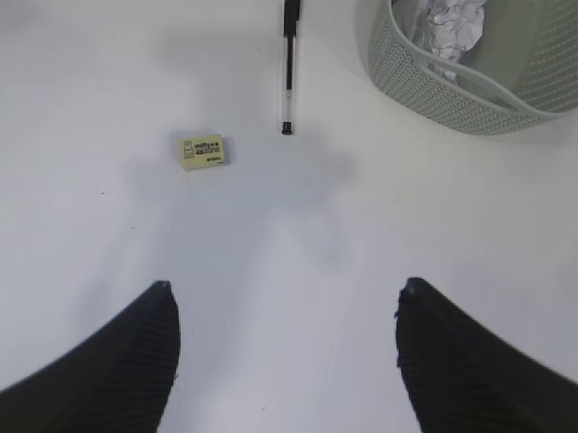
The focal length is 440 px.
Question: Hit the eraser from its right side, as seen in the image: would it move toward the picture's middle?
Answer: No.

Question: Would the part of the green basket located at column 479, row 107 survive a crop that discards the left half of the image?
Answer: Yes.

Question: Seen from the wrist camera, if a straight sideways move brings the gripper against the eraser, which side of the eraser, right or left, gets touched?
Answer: Right.

